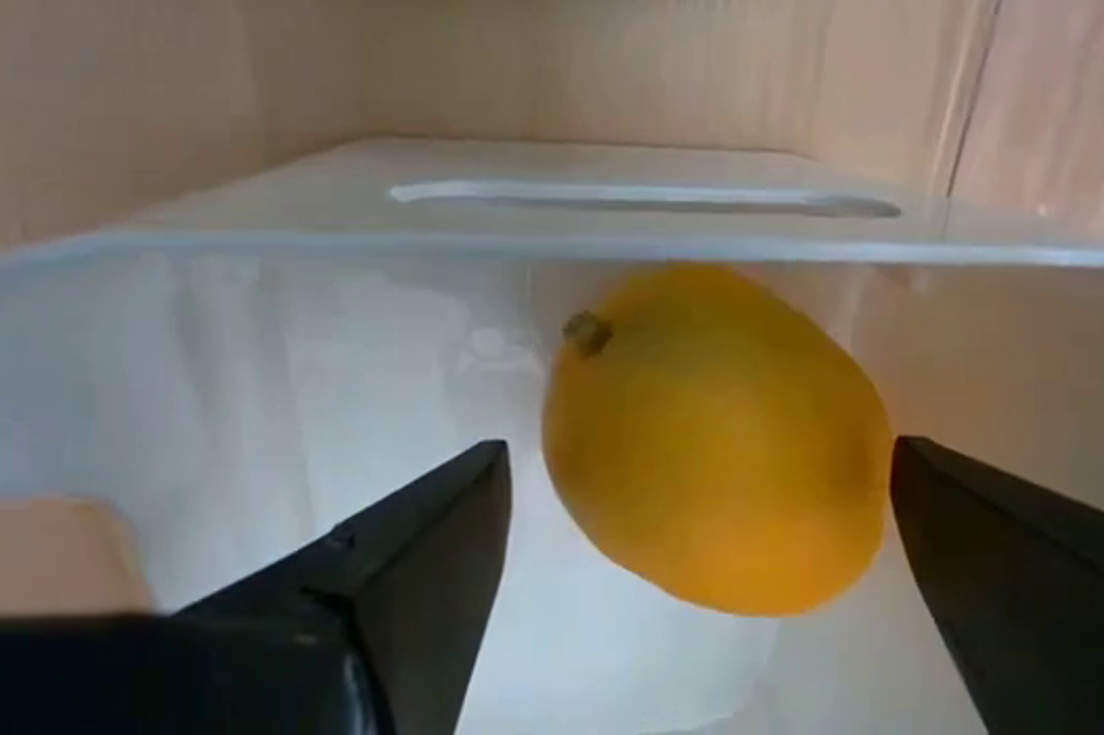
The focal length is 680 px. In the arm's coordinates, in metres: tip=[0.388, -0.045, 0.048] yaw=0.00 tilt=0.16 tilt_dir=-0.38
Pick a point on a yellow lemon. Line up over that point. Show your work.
Yellow lemon: pixel (719, 468)
Spot straight below the gripper: (697, 476)
Error right in the image ≈ 0.002 m
Error up in the image ≈ 0.006 m
Image right, in the arm's axes = (cos(yaw), sin(yaw)) = (cos(0.00), sin(0.00)) = (1.000, 0.000)
Image up, in the arm's axes = (-sin(yaw), cos(yaw)) = (0.000, 1.000)
Move = error right × image right + error up × image up = 0.002 × (1.000, 0.000) + 0.006 × (0.000, 1.000) = (0.002, 0.006) m
Target = tip + move = (0.388, -0.045) + (0.002, 0.006) = (0.390, -0.039) m
Length of the move = √(0.002² + 0.006²) = 0.006 m
Lined up before moving (within 0.02 m)? 0.006 < 0.02, so yes
